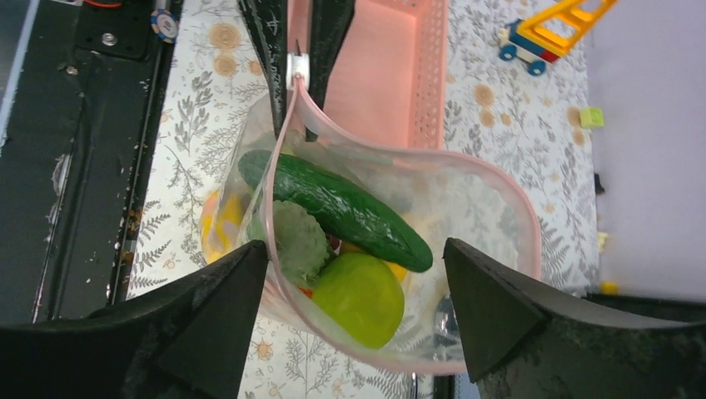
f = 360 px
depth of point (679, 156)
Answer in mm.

~538 mm

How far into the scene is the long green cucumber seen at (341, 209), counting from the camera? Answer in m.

~0.196 m

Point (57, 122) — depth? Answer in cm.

~38.8 cm

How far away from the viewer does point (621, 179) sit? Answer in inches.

~24.3 in

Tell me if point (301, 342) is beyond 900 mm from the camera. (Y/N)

N

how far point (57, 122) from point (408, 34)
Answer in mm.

~478 mm

